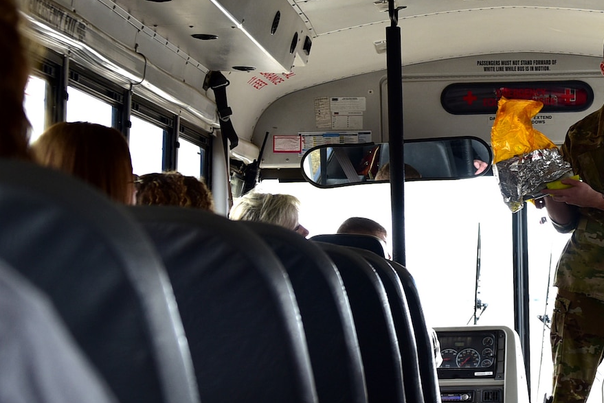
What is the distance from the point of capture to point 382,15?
734cm

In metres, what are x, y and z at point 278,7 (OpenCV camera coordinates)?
(-0.14, -1.18, 6.47)

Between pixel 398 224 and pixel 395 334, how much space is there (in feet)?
15.0

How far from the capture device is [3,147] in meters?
1.26

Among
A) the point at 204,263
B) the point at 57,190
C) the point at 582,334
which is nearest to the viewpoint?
the point at 57,190

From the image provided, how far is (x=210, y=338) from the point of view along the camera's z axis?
1446 mm

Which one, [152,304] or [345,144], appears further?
[345,144]

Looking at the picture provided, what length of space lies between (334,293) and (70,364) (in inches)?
48.1

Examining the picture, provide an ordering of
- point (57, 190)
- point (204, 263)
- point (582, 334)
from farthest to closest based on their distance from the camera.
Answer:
point (582, 334), point (204, 263), point (57, 190)

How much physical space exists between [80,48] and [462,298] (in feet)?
12.2

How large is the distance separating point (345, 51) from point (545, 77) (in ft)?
5.65

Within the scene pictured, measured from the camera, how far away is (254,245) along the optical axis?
140 cm

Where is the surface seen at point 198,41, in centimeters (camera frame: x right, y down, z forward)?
(-61, -97, 647)

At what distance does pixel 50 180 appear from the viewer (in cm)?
97

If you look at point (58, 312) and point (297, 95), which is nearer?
point (58, 312)

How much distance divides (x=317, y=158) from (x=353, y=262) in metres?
6.19

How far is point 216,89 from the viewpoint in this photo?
25.0ft

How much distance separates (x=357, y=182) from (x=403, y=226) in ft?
4.57

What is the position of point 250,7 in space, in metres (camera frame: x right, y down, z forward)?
(-0.28, -1.08, 5.93)

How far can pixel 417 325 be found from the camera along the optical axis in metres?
3.59

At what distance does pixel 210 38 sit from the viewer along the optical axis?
20.8 feet

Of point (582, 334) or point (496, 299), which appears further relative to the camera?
point (496, 299)

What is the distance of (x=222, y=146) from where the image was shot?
807cm
